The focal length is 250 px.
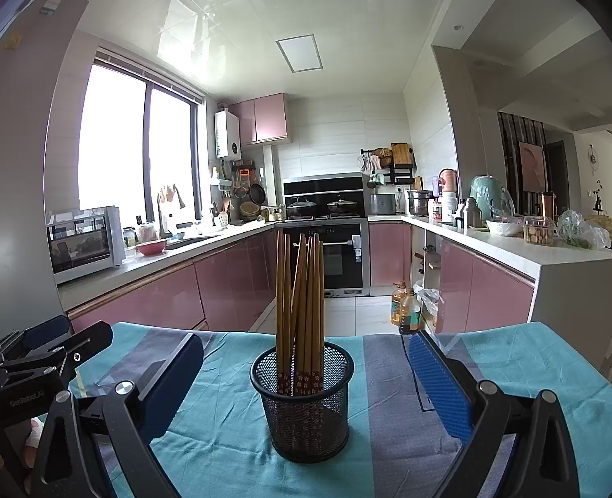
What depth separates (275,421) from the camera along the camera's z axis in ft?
0.576

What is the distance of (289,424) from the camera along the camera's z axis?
0.551 ft

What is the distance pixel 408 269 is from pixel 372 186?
1.032 meters

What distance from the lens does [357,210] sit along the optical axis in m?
2.582

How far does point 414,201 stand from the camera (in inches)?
77.76

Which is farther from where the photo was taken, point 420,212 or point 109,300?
point 420,212

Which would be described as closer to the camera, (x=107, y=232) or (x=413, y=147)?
(x=107, y=232)

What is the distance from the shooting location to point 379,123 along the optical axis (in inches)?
103.11

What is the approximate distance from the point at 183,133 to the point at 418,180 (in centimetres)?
245.3

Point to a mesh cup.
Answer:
(304, 409)

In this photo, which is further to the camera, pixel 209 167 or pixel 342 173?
pixel 342 173

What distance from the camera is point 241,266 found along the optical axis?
1722 millimetres

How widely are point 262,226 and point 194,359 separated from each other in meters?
2.109

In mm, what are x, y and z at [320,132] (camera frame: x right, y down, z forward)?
(169, -1373, 2754)

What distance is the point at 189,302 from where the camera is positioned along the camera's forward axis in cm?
108.2

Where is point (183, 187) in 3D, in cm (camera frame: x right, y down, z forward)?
(-113.9, -58.6, 211.9)

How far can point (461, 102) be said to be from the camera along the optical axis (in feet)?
4.481

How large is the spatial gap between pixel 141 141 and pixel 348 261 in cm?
212.3

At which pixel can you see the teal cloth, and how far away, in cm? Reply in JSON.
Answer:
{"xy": [228, 445], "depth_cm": 19.4}
